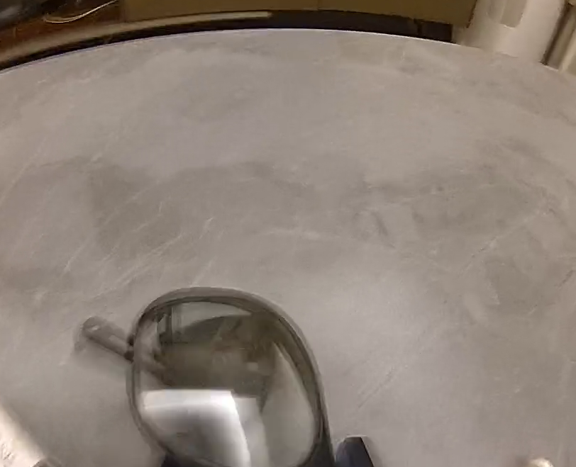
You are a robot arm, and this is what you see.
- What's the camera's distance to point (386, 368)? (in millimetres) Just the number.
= 144
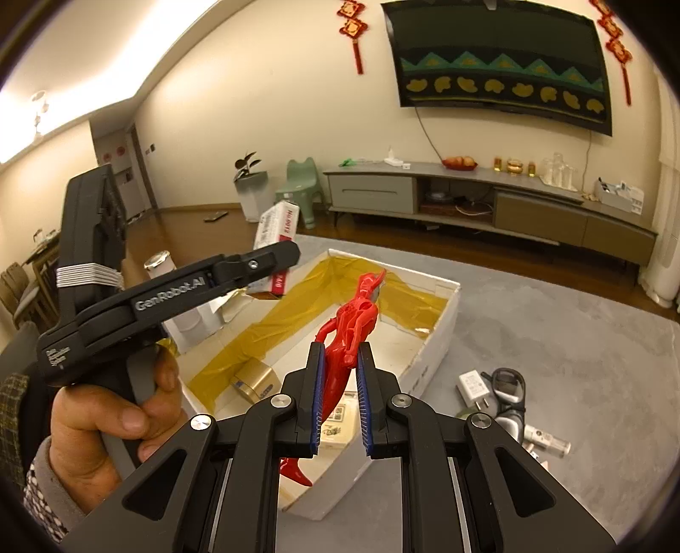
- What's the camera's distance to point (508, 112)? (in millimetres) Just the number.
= 1043
